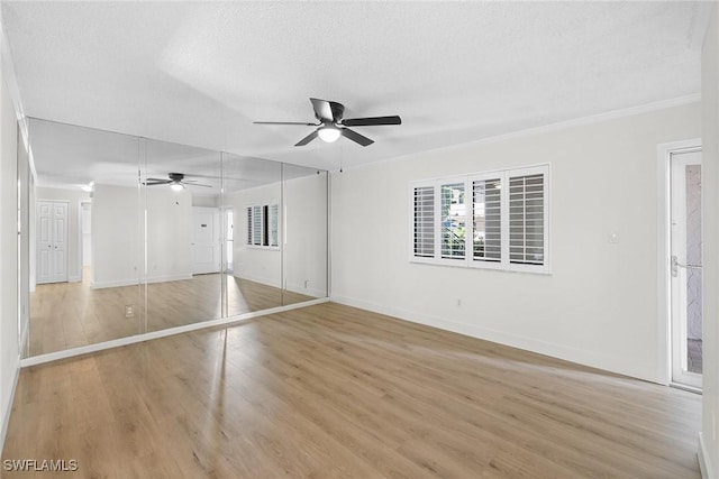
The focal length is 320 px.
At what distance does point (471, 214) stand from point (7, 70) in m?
4.51

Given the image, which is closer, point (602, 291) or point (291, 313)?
point (602, 291)

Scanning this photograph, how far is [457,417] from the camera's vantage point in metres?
2.39

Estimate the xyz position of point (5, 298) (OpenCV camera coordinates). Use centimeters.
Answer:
(-256, 43, 233)

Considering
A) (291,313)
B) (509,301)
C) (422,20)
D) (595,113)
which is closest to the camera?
(422,20)

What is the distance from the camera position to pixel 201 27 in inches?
74.8

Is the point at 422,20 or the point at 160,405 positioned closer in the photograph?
the point at 422,20

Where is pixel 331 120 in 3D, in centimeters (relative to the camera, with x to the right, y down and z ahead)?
(-24, -104, 283)

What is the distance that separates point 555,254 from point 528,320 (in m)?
0.83

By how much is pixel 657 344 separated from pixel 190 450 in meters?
3.92

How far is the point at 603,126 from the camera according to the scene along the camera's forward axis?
10.6ft

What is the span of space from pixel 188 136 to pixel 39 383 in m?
2.88

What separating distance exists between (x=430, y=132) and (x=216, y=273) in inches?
143

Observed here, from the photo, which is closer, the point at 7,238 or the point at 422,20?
the point at 422,20

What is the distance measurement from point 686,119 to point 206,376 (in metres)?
4.93

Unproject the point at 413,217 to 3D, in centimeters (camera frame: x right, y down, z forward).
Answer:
(83, -34, 492)

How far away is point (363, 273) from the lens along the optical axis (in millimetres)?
5660

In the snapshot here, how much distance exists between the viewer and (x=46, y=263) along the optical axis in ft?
12.3

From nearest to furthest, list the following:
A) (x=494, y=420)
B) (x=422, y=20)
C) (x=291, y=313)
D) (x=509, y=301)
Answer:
(x=422, y=20)
(x=494, y=420)
(x=509, y=301)
(x=291, y=313)

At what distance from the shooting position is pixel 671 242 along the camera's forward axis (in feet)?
9.78

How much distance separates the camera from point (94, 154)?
406 cm

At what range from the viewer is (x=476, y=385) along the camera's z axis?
9.50 ft

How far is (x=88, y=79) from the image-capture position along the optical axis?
252 cm
